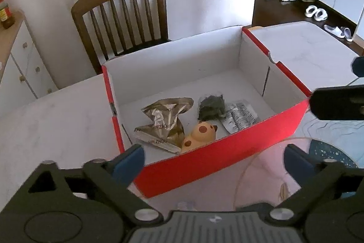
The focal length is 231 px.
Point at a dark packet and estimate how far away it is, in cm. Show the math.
Location: (212, 105)
Edges: (197, 109), (225, 106)
Apparent size = sqrt((225 - 197)^2 + (109 - 106)^2) = 28 px
Actual size ≈ 4.9 cm
Depth = focal length * actual size / apparent size = 231 * 4.9 / 28 = 40.4 cm
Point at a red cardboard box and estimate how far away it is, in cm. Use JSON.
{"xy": [217, 164], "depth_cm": 32.2}
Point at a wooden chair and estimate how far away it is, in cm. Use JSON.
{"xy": [124, 16], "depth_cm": 99.7}
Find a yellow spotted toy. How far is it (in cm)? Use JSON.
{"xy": [200, 135], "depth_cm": 33.4}
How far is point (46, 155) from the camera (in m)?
0.34
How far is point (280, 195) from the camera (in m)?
0.32
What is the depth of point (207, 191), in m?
0.33
